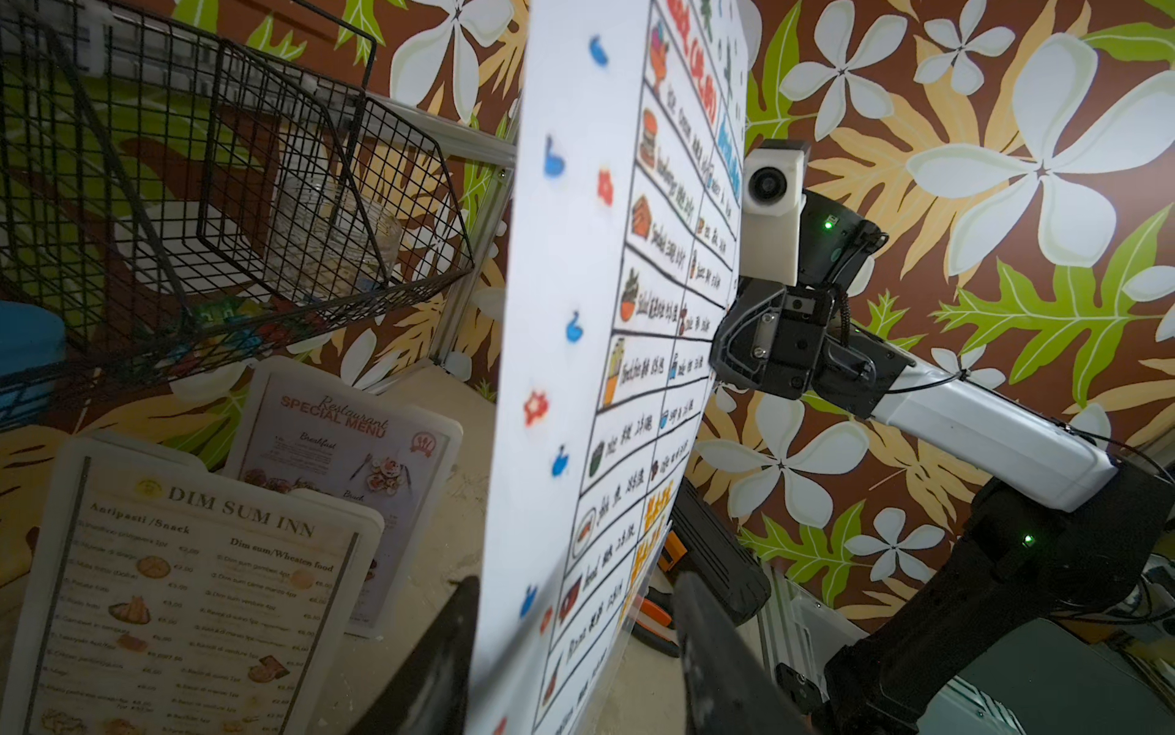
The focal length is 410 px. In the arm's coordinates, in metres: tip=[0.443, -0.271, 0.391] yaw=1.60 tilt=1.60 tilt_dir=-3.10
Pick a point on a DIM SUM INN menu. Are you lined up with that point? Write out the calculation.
DIM SUM INN menu: at (197, 577)
Where the gripper would land if it went straight down: (566, 624)
Error right in the image ≈ -0.156 m
Error up in the image ≈ 0.110 m
Image right, in the arm's axes = (cos(yaw), sin(yaw)) = (cos(1.60), sin(1.60)) = (-0.029, 1.000)
Image up, in the arm's axes = (-sin(yaw), cos(yaw)) = (-1.000, -0.029)
Move = error right × image right + error up × image up = -0.156 × (-0.029, 1.000) + 0.110 × (-1.000, -0.029) = (-0.105, -0.159) m
Target = tip + move = (0.443, -0.271) + (-0.105, -0.159) = (0.338, -0.430) m
Distance to move = √((-0.105)² + (-0.159)²) = 0.191 m
Lined up (within 0.02 m)? 0.191 ≥ 0.02, so no
